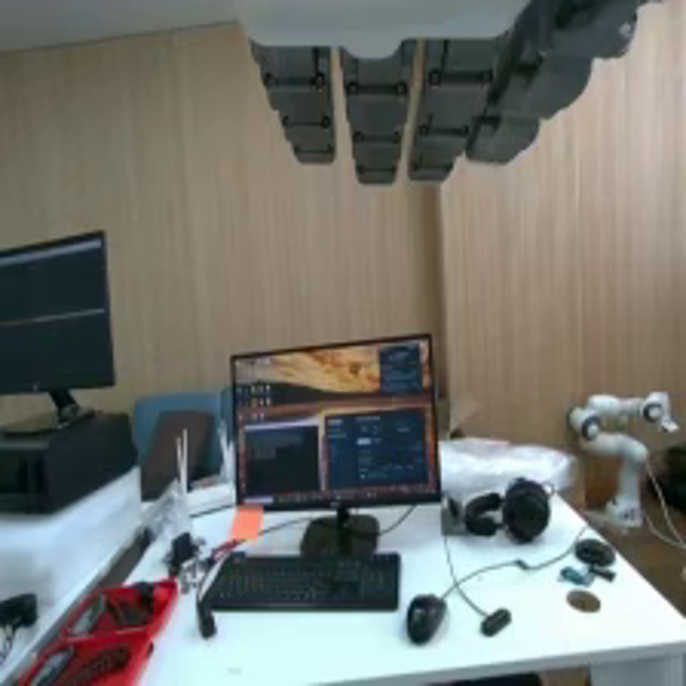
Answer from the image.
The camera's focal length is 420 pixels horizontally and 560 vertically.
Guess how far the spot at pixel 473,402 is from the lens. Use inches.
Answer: Roughly 85.8 in.
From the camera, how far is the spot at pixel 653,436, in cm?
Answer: Roughly 263.9 cm.
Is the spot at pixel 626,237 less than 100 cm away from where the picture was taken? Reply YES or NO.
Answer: NO.
